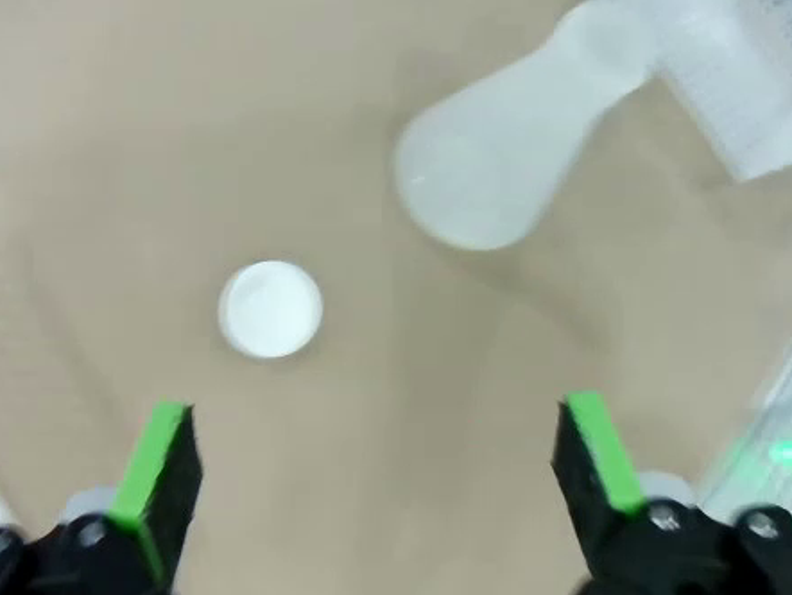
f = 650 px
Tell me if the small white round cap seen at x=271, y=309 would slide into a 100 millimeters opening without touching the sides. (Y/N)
Y

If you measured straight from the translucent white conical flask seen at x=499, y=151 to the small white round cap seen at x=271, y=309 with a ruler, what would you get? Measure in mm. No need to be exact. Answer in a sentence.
My estimate is 164 millimeters.

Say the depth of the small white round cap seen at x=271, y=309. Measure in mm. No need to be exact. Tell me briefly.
356 millimeters, roughly.

